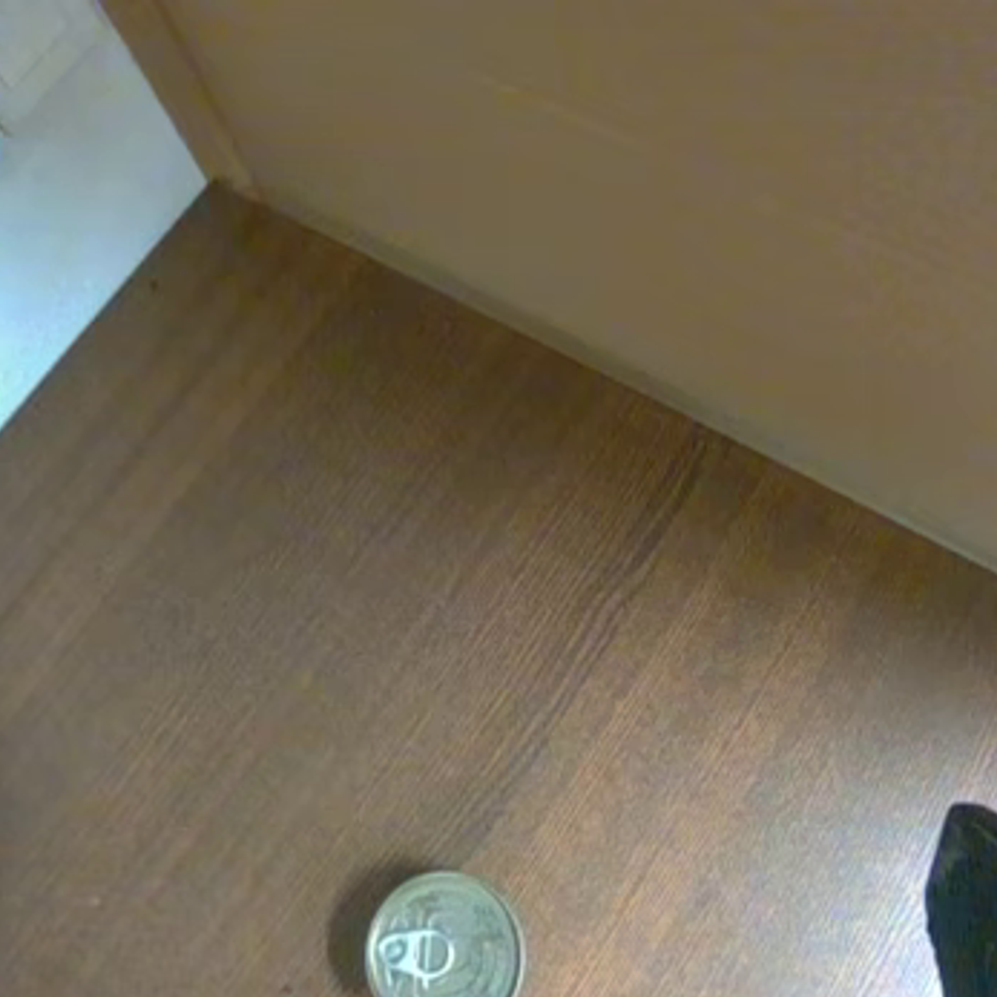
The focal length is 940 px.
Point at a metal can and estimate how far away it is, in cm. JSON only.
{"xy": [441, 958], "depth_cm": 44.3}
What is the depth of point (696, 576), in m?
0.524
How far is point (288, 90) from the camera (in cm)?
53.1
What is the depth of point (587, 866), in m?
0.477
